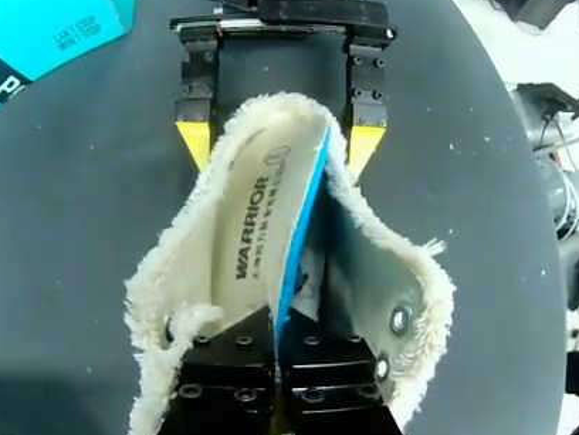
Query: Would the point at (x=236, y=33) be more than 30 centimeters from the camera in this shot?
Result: No.
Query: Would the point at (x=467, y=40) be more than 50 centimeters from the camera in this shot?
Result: No.
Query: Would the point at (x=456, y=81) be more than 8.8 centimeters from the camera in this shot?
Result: Yes.
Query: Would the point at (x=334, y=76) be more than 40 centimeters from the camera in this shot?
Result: No.
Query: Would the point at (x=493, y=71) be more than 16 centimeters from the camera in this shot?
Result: Yes.
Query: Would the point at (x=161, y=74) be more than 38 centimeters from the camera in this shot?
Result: No.
